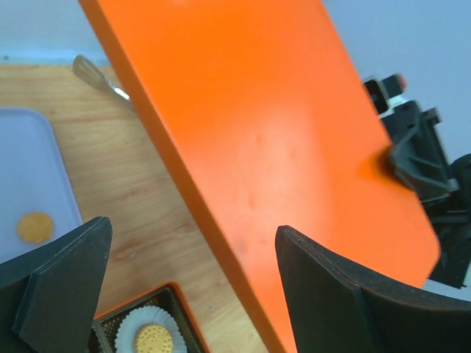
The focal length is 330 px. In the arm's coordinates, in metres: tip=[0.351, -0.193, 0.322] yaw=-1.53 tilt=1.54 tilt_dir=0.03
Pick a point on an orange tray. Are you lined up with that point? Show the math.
Orange tray: pixel (236, 72)
Where the gripper would land if lowered straight down: (64, 351)
Offset right in the picture ≈ 0.016 m
Offset up in the picture ≈ 0.102 m
Picture right, in the arm's axes = (cos(yaw), sin(yaw)) = (cos(-1.53), sin(-1.53)) = (0.041, -0.999)
Picture up, in the arm's axes = (-sin(yaw), cos(yaw)) = (0.999, 0.041)
Move = offset right * picture right + offset up * picture up = 0.016 * (0.041, -0.999) + 0.102 * (0.999, 0.041) = (0.103, -0.012) m
Target = tip + move = (0.351, -0.193) + (0.103, -0.012) = (0.454, -0.205) m
Distance to move = sqrt(0.103^2 + (-0.012)^2) = 0.104 m
Lined up (within 0.02 m)? 0.104 >= 0.02, so no
